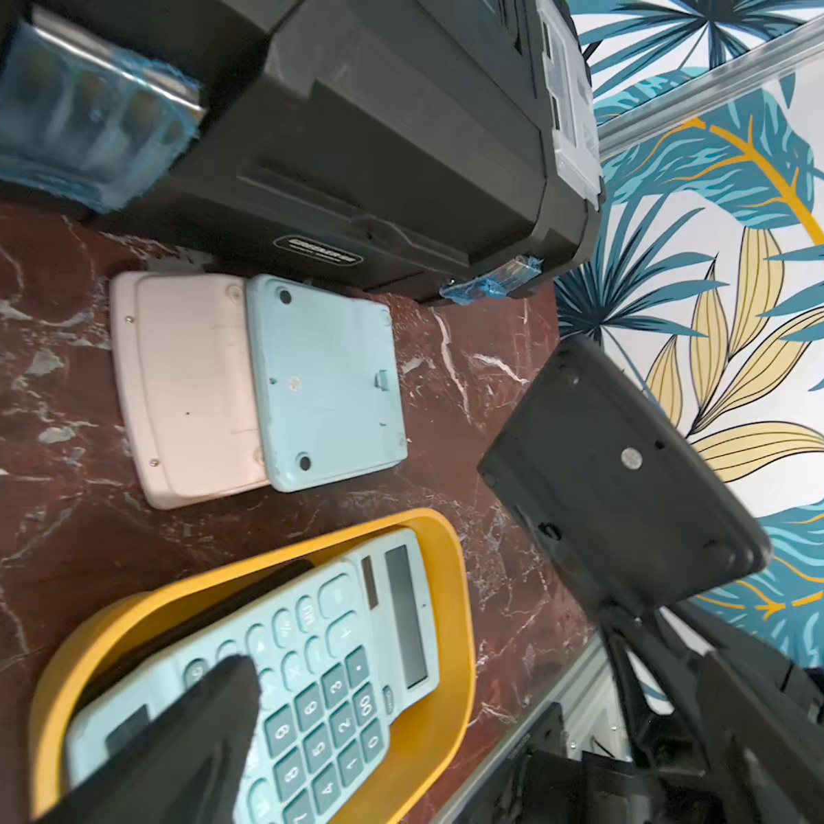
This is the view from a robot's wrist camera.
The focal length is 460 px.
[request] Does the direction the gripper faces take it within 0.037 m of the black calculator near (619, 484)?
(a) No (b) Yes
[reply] (a)
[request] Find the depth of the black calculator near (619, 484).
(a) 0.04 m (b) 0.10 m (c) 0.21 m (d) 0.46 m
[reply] (c)
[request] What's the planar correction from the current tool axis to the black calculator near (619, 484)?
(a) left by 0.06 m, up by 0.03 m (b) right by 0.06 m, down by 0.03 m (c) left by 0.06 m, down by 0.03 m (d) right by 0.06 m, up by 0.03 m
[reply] (b)
